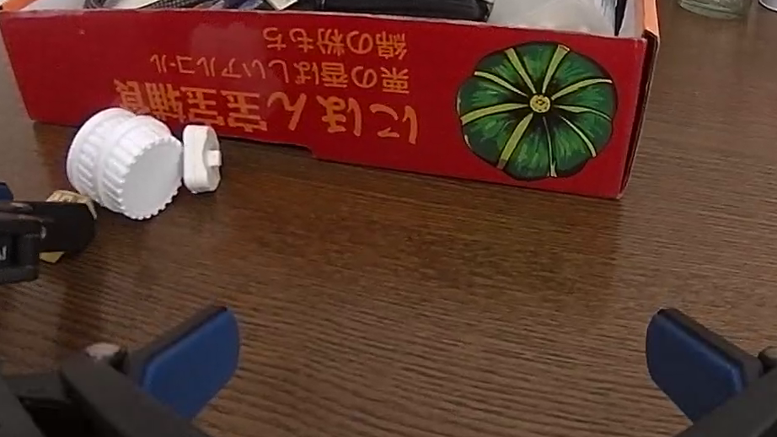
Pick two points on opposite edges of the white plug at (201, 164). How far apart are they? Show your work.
True span ≈ 2.8 cm
Edge pixels: (201, 124), (202, 193)
Apparent span = √((202 - 201)² + (193 - 124)²) = 69 px
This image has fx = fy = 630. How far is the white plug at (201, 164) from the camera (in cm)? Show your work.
Distance = focal length × true span / apparent span = 630 × 2.8 / 69 = 25.6 cm
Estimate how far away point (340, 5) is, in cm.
26.2
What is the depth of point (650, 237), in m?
0.229
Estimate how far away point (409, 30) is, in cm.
22.2
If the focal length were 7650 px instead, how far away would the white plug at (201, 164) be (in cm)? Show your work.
Distance = focal length × true span / apparent span = 7650 × 2.8 / 69 = 310.4 cm
